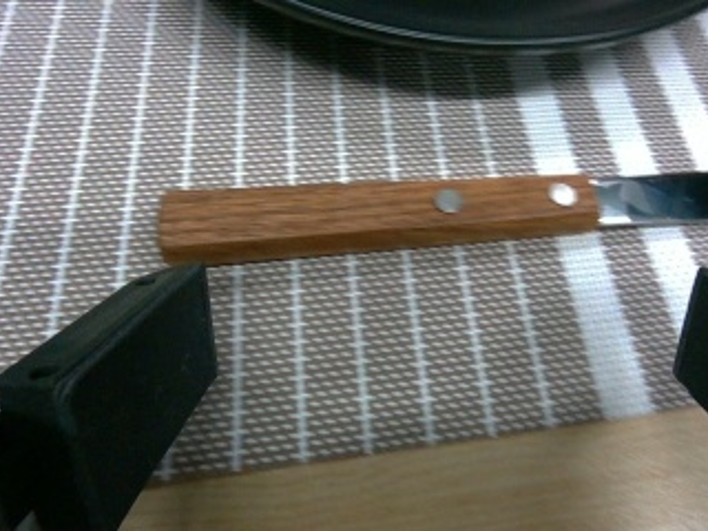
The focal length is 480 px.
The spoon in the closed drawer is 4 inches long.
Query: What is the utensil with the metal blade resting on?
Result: It is resting on a striped woven mat.
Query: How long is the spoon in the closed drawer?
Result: 4 inches
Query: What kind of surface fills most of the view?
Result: It is a woven grey-brown mat with white stripes, lying on a light wooden surface.
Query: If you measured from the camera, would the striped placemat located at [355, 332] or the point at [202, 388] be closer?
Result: point at [202, 388]
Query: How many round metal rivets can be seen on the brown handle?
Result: Two rivets
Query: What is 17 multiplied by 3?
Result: 51
